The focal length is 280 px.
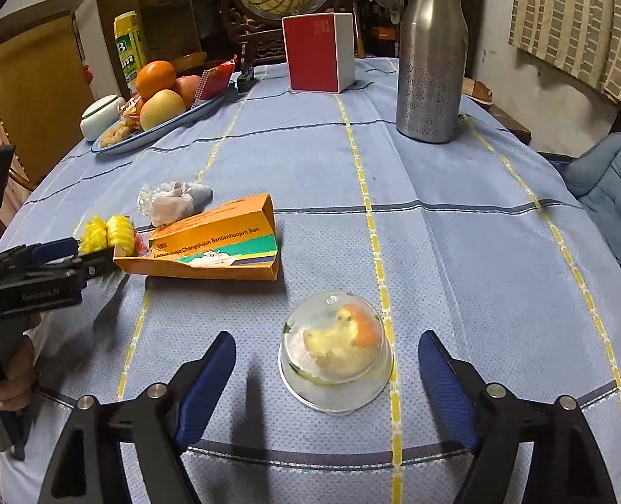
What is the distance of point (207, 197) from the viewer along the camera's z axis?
0.760ft

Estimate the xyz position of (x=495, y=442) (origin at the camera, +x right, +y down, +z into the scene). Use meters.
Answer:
(0.045, 0.047, 0.045)

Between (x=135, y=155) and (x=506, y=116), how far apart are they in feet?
4.797

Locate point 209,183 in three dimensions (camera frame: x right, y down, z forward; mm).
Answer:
(-99, -67, 252)

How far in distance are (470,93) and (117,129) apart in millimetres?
1386

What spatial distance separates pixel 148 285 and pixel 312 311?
0.442 ft

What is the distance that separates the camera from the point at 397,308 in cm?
14.6

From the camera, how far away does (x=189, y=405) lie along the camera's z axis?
68 mm

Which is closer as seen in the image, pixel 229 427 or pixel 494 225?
pixel 229 427

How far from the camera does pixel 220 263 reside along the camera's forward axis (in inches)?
6.36

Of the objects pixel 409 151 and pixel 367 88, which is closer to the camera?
pixel 409 151

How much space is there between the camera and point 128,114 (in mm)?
372

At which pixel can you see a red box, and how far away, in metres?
(318, 53), 0.360 metres

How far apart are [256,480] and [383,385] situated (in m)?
0.078

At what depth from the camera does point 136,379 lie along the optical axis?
0.130 metres

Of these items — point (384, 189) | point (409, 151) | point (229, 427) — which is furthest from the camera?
point (409, 151)

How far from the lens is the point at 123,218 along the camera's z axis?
19.2cm

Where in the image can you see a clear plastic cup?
[336, 356]

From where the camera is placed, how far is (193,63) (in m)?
1.618

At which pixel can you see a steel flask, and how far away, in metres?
[433, 51], 0.198 metres
